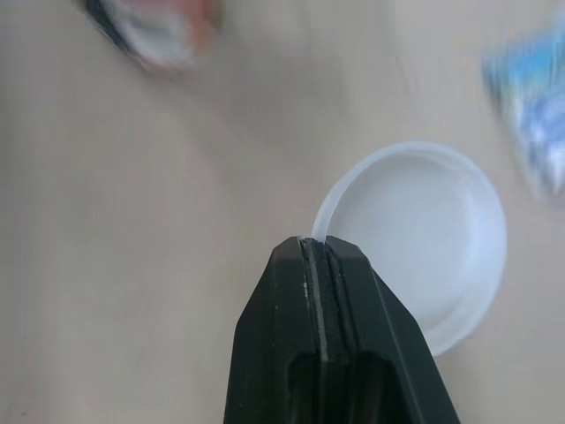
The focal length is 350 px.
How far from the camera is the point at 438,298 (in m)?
0.127

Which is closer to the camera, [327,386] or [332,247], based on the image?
[327,386]

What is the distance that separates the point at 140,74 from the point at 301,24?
0.125 m

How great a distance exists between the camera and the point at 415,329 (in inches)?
2.53

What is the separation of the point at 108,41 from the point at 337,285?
22.7 cm

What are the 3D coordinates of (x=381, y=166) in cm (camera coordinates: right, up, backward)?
(3.3, 1.5, -11.5)

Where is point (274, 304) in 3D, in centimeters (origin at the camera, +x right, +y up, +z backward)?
(-0.1, -1.7, -6.4)

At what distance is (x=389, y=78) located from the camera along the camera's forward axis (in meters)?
0.287

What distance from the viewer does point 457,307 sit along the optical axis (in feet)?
0.417

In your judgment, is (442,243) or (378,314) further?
(442,243)

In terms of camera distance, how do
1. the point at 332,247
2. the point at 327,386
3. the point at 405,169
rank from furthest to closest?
the point at 405,169 > the point at 332,247 > the point at 327,386

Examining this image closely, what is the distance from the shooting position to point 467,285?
127 millimetres

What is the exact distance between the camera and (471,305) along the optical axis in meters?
0.126

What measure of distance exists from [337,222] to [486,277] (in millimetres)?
61

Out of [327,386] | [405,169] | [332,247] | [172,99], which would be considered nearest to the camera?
[327,386]

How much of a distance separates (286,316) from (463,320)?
0.093m

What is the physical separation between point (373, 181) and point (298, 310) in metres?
0.066

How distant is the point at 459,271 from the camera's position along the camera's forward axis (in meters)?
0.127

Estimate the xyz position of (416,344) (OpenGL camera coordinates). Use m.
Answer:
(0.024, -0.024, -0.061)

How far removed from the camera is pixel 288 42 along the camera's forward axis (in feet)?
0.841

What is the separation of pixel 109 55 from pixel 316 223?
18.8cm

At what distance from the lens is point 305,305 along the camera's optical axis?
2.53 inches

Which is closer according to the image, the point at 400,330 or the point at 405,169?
the point at 400,330
